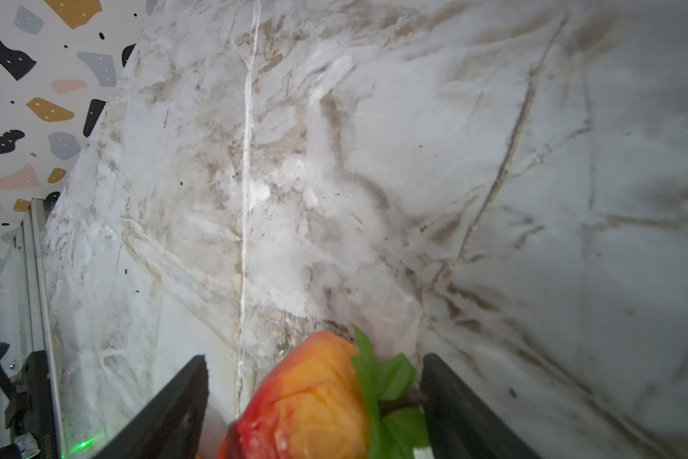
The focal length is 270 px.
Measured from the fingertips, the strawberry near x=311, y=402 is 0.5 in away.
